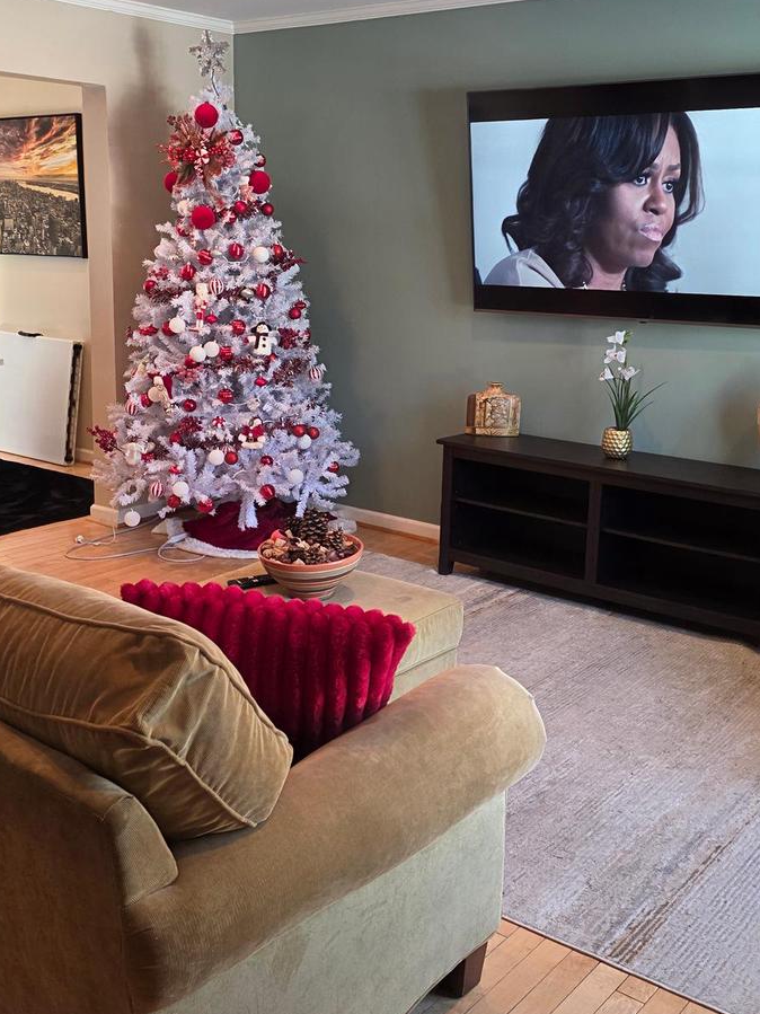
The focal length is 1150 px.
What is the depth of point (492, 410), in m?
4.824
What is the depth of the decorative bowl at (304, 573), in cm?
317.5
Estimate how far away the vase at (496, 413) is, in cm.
488.4
